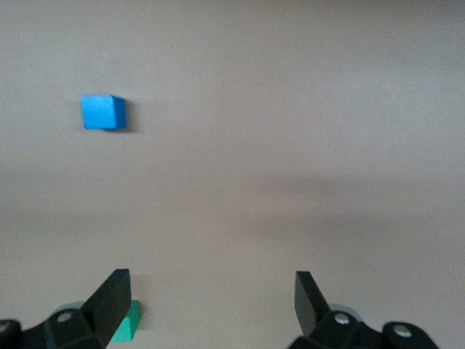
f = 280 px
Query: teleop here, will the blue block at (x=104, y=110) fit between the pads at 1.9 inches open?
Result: No.
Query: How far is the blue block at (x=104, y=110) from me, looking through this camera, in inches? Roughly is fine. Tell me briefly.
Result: Estimated at 17 inches.
